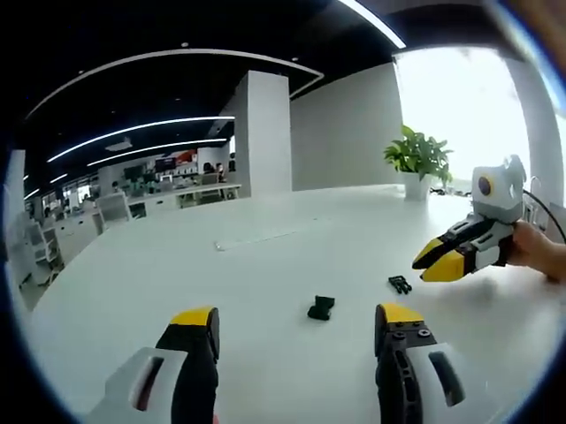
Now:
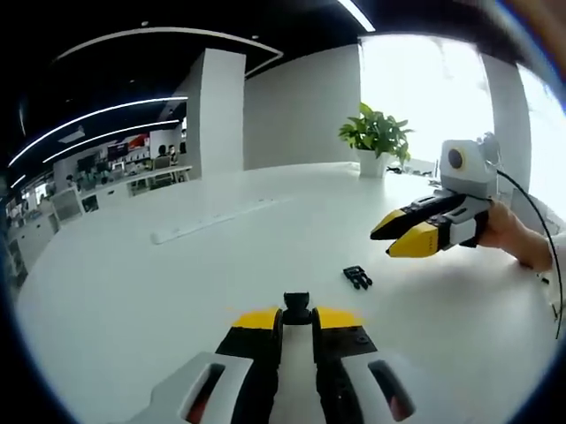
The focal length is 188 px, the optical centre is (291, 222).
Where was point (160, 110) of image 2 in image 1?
[207, 129]
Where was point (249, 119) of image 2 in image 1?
[296, 140]
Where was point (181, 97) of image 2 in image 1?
[228, 117]
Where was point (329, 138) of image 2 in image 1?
[373, 159]
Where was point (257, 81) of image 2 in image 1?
[301, 103]
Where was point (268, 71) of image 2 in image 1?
[311, 92]
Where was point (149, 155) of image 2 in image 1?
[196, 171]
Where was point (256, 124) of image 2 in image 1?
[302, 145]
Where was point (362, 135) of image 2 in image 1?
[406, 158]
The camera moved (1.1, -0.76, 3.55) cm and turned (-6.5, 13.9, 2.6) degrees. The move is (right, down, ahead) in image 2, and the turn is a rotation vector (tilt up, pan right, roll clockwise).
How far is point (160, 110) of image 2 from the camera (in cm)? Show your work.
In image 1: (207, 129)
Lens distortion: too large to triangulate
Estimated depth ≈ 336.4 cm
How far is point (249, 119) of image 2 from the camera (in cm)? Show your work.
In image 1: (296, 140)
Lens distortion: too large to triangulate
Estimated depth ≈ 318.9 cm
